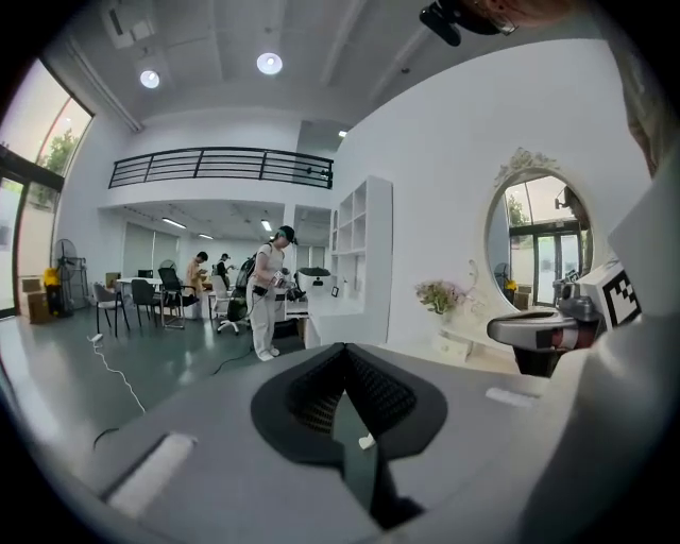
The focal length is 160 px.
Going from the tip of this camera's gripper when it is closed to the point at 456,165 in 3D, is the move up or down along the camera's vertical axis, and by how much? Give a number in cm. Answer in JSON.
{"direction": "up", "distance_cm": 64.7}

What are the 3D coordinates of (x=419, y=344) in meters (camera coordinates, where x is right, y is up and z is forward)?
(0.357, -0.354, 0.666)

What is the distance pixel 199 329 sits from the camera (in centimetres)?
202.4

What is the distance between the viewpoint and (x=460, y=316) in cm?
67.0

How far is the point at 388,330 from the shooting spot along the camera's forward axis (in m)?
1.29

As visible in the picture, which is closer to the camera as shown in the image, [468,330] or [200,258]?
[468,330]

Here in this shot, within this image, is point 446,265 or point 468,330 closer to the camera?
point 468,330

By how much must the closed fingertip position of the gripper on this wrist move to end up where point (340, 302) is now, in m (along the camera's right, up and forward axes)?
(-0.027, -0.279, 1.461)

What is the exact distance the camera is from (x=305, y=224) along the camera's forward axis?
445.8 centimetres

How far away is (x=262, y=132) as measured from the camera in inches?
110.30

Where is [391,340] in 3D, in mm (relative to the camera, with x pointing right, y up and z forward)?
(406, -594, 1234)

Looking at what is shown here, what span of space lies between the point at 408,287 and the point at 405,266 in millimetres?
161

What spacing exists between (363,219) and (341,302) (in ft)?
2.70

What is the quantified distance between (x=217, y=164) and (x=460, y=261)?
4.26 metres

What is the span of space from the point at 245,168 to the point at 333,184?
74.35 inches

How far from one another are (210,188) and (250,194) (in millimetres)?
852

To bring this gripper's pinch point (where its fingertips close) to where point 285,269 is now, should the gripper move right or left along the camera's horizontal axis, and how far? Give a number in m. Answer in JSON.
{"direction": "left", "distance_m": 0.894}

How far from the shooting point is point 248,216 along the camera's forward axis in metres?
3.68

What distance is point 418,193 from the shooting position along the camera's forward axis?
3.344 feet

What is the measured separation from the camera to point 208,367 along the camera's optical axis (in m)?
1.22

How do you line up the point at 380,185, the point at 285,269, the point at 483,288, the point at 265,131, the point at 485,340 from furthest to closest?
the point at 265,131, the point at 285,269, the point at 380,185, the point at 483,288, the point at 485,340

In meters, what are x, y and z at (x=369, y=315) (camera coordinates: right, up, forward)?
(0.211, -0.366, 1.233)

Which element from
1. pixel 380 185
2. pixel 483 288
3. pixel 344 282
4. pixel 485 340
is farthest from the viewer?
pixel 344 282

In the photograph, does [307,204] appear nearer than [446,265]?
No

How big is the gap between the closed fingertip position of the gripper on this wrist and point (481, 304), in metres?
0.76

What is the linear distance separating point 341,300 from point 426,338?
3.402 feet

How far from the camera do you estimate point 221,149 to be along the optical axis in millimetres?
2461
